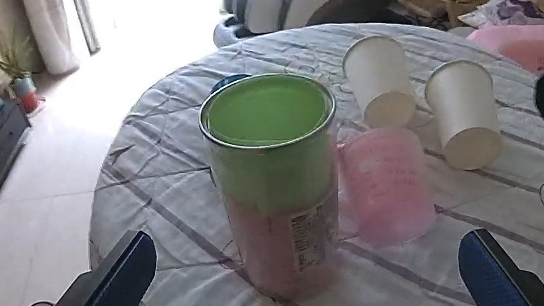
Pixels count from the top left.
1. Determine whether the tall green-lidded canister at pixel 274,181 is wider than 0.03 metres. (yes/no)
Yes.
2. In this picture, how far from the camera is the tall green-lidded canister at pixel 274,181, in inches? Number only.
6.7
